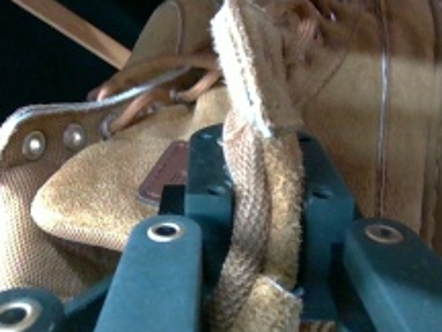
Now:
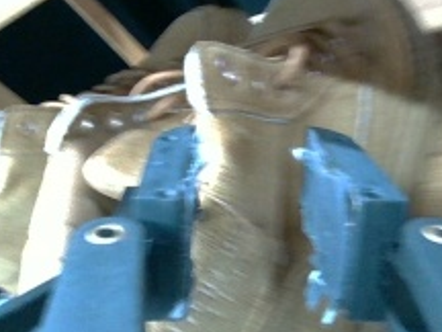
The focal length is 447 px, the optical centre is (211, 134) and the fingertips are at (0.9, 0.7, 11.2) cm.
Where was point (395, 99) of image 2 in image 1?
[424, 61]
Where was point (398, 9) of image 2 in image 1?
out of view
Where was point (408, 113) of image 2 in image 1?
[441, 77]
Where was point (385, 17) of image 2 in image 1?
out of view
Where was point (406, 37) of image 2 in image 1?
out of view
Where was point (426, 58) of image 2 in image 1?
out of view
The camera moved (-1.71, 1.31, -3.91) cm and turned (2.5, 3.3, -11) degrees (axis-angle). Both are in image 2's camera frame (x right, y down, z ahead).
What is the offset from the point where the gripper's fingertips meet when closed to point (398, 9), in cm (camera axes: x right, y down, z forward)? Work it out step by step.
Same point in image 1: out of view, so can't triangulate
Depth ≈ 22.9 cm
Right of the camera = (x - centre x) × depth / focal length = (398 - 211) × 22.9 / 447 = 9.6 cm
Down from the camera = (y - centre y) × depth / focal length = (9 - 134) × 22.9 / 447 = -6.4 cm
From the fingertips = (right, down, depth) - fingertips = (9.6, -6.4, 22.9) - (0.9, 0.7, 11.2) = (8.7, -7.1, 11.7) cm
Between the fingers? no
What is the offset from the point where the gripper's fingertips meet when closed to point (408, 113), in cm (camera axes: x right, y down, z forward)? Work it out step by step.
Same point in image 1: (441, 77)
Lens distortion: small
With the camera's turn undone = (441, 77) rotated by (-2.5, -3.3, 11) degrees = (414, 139)
Disparity in y = 139 - 113 = 26 px
Pixels from centre = 139 - 134 = 5 px
Depth = (focal length × move down - pixels from centre × move ahead) / disparity = (447 × 1.31 - 5 × (-3.91)) / 26 = (585.57 - (-19.55)) / 26 = 605.12 / 26 = 23.3 cm
Right of the camera = (x - centre x) × depth / focal length = (408 - 211) × 23.3 / 447 = 10.3 cm
Down from the camera = (y - centre y) × depth / focal length = (113 - 134) × 23.3 / 447 = -1.1 cm
From the fingertips = (right, down, depth) - fingertips = (10.3, -1.1, 23.3) - (0.9, 0.7, 11.2) = (9.4, -1.8, 12.1) cm
Between the fingers? no
